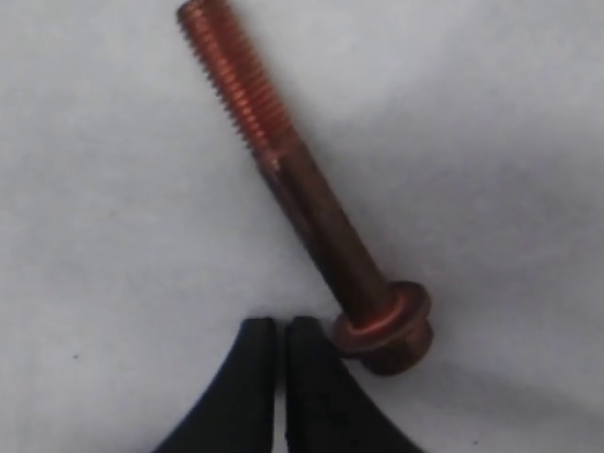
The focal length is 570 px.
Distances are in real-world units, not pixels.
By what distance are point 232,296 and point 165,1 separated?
0.056 metres

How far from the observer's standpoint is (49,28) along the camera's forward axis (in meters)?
0.093

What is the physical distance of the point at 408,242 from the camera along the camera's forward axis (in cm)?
10.8

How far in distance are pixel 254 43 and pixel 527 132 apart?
50 mm

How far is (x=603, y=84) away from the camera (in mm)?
98

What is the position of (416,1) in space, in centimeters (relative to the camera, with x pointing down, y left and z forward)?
(-3.7, -1.9, 9.2)

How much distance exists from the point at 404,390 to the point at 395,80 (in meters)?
0.064

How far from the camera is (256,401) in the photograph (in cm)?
8.1

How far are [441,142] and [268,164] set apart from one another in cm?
3.2

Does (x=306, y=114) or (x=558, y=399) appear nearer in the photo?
(x=306, y=114)

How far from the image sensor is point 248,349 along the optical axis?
0.310 feet

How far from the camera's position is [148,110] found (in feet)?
0.324

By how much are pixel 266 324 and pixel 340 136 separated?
1.43 inches

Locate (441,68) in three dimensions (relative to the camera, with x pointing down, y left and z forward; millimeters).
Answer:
(-27, -24, 95)

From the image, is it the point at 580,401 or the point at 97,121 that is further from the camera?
the point at 580,401

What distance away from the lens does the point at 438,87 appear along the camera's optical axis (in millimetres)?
97

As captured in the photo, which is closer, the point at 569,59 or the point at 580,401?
the point at 569,59

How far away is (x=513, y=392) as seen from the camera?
0.122 m

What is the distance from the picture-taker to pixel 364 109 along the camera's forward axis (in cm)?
9.9

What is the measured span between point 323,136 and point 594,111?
47 mm

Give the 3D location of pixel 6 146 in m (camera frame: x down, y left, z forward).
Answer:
(-0.015, 0.054, 0.102)
